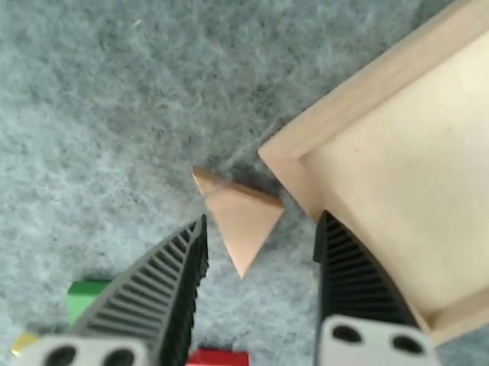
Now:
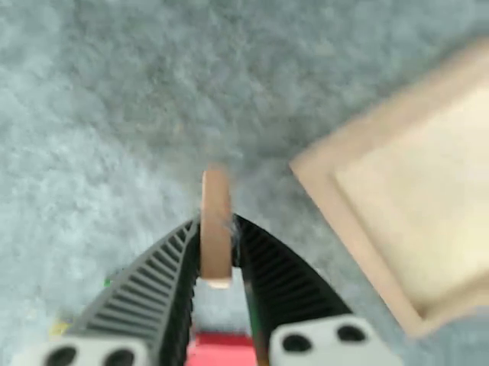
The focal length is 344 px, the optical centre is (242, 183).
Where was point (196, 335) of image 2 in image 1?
hidden
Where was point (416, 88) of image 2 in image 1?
[402, 47]
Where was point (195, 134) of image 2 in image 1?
[157, 109]
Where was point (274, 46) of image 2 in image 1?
[235, 3]
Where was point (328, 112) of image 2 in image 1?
[303, 79]
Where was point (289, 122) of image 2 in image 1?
[259, 92]
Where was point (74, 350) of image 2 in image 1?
on the gripper
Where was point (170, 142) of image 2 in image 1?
[130, 118]
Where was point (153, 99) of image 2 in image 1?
[108, 69]
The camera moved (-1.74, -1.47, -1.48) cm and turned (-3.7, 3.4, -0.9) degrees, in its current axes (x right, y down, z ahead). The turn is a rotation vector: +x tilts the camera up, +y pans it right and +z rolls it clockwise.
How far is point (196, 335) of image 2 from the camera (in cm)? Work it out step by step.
In image 1: hidden, so can't triangulate
Depth by eye: about 17.8 cm
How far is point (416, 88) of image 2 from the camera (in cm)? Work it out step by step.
In image 1: (402, 47)
Lens distortion: small
With the camera's turn undone = (402, 47) rotated by (3.7, -3.4, 0.9) degrees = (384, 27)
Parallax in y = 27 - 88 = -61 px
Pixels from centre = 27 - 183 = -156 px
Depth = (focal length * move down - pixels from centre * move ahead) / parallax = (344 * (-1.47) - (-156) * (-1.48)) / (-61) = (-505.68 - 230.88) / (-61) = -736.56 / (-61) = 12.1 cm
